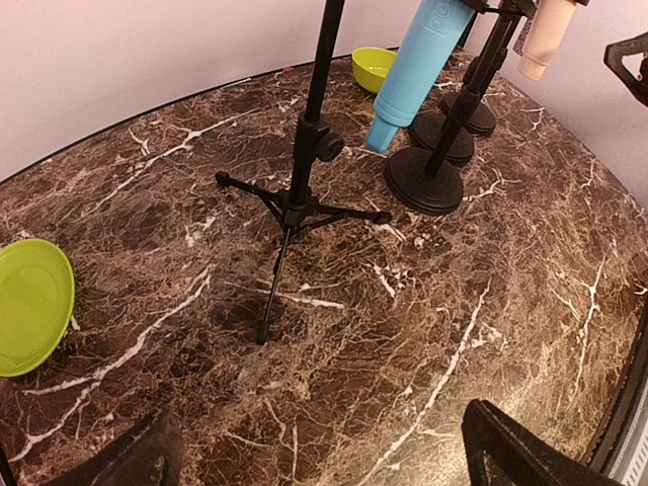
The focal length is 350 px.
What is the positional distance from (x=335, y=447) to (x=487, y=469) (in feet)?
0.697

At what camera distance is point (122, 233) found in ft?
1.097

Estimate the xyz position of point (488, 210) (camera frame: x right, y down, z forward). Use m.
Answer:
(0.236, -0.047, 0.434)

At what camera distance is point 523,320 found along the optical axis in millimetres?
348

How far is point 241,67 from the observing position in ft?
1.715

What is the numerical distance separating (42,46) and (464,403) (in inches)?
24.47

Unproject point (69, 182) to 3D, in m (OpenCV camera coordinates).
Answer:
(-0.311, -0.078, 0.358)

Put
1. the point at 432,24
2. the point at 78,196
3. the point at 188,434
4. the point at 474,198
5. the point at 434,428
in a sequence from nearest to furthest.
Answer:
1. the point at 432,24
2. the point at 188,434
3. the point at 434,428
4. the point at 78,196
5. the point at 474,198

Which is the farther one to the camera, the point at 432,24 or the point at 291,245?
the point at 291,245

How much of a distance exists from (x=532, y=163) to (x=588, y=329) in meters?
0.308

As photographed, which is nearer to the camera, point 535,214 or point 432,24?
point 432,24

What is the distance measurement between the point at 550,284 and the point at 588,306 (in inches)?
3.11

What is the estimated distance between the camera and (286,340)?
30.3cm

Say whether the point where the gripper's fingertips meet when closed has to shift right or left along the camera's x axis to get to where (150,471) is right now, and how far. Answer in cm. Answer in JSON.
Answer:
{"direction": "left", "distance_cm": 4.7}

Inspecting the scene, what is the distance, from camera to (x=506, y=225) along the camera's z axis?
16.73 inches

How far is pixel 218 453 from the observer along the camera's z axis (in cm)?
24.0

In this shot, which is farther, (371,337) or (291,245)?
(291,245)

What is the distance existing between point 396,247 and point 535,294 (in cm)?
19.3

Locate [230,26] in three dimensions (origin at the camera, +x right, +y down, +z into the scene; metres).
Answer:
(-0.130, -0.331, 0.447)

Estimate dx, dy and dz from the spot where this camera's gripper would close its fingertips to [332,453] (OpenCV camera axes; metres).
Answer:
(0.012, 0.119, 0.161)

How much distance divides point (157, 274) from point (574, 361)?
1.588 feet

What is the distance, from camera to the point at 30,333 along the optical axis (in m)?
0.250

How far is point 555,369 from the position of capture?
318 mm

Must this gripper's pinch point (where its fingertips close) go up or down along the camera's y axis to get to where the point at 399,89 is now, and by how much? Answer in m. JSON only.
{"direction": "up", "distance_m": 0.160}

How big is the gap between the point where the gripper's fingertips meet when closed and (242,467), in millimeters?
201

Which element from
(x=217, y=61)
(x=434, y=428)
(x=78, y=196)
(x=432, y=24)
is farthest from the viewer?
(x=217, y=61)

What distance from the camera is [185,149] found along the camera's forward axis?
412 millimetres
